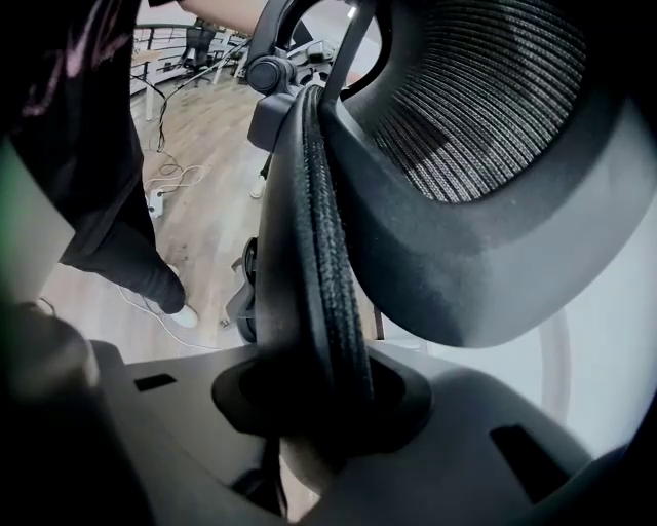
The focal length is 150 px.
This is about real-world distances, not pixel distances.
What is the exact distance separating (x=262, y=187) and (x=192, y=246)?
2.507 ft

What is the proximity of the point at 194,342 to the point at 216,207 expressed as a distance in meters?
0.933

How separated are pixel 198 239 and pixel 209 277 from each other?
10.78 inches

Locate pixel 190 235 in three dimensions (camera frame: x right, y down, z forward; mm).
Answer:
(-911, -165, 812)

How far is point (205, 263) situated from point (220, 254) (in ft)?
0.370

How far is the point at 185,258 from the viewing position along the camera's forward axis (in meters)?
0.754

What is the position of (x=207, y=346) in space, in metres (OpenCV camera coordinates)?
(-0.677, 0.480, 0.670)

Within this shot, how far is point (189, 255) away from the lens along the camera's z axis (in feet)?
2.546

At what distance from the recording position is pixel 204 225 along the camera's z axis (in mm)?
894

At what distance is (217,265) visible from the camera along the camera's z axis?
2.853 ft

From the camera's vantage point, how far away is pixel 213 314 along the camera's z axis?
756 millimetres

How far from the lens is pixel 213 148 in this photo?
3.659 feet

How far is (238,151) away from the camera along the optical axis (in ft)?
4.255

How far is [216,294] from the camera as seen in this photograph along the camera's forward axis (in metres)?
0.809

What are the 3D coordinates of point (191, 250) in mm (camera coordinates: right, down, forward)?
(-874, -68, 794)

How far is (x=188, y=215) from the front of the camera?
2.746 ft
